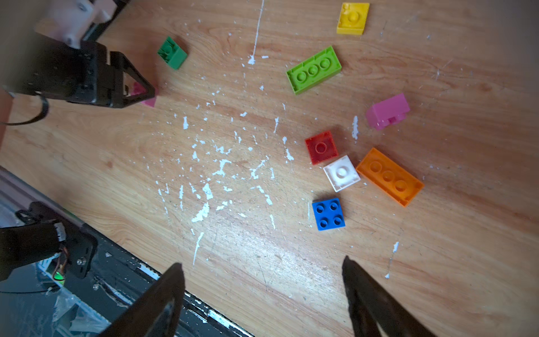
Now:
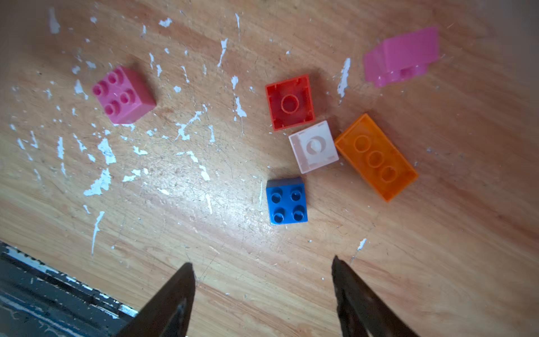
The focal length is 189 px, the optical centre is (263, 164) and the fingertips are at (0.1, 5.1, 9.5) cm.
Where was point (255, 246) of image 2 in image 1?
[308, 253]
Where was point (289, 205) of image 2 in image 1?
[330, 214]
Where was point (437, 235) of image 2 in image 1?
[462, 235]
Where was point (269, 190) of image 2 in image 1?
[314, 205]
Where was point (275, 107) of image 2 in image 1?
[312, 151]
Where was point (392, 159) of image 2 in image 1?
[401, 175]
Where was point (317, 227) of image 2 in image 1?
[355, 234]
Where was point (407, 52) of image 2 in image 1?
[388, 108]
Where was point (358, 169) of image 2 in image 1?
[377, 185]
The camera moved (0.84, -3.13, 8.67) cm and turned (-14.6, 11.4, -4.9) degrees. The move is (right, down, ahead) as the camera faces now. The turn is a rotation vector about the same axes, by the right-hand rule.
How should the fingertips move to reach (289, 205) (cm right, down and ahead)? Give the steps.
In image 1: (330, 214)
Lens distortion: small
Corrected for the turn = (330, 214) rotated by (14.6, -11.4, 4.9) degrees = (286, 167)
Disparity in y = 167 - 205 = -38 px
Pixels from centre = 167 - 164 = 3 px
Depth = (focal length * move down - pixels from centre * move ahead) / disparity = (189 * (-3.13) - 3 * 8.67) / (-38) = (-591.57 - 26.01) / (-38) = -617.58 / (-38) = 16.3 cm
Right of the camera ≈ 2.2 cm
Down from the camera ≈ 3.3 cm
Offset = (right, down, depth) - fingertips = (2.2, 3.3, 16.3) - (0.1, 5.1, 9.5) = (2.1, -1.8, 6.8) cm
Would the fingertips close on that exact spot? no
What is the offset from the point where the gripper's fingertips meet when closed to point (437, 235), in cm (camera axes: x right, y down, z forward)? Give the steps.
In image 1: (462, 235)
Lens distortion: small
Corrected for the turn = (462, 235) rotated by (14.6, -11.4, 4.9) degrees = (384, 189)
Disparity in x = 384 - 437 = -53 px
Pixels from centre = 384 - 263 = 121 px
Depth = (focal length * move right - pixels from centre * move ahead) / disparity = (189 * 0.84 - 121 * 8.67) / (-53) = (158.76 - 1049.07) / (-53) = -890.31 / (-53) = 16.8 cm
Right of the camera ≈ 15.5 cm
Down from the camera ≈ 5.9 cm
Offset = (right, down, depth) - fingertips = (15.5, 5.9, 16.8) - (0.1, 5.1, 9.5) = (15.4, 0.8, 7.3) cm
Would the fingertips close on that exact spot? no
